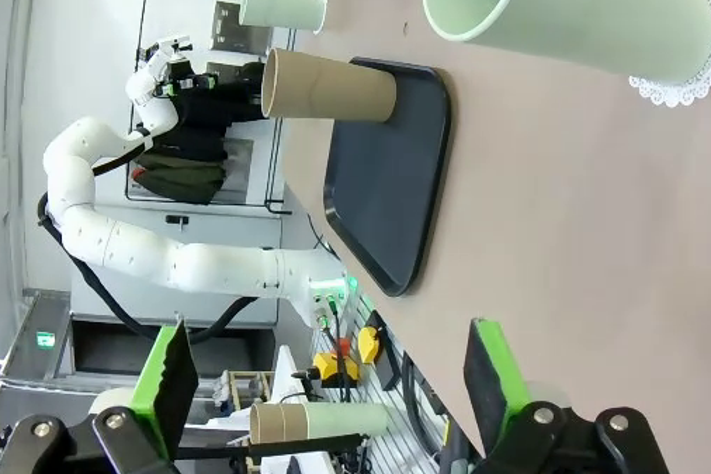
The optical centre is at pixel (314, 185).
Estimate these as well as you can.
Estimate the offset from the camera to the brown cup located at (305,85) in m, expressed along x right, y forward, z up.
(-0.014, 0.583, 0.123)
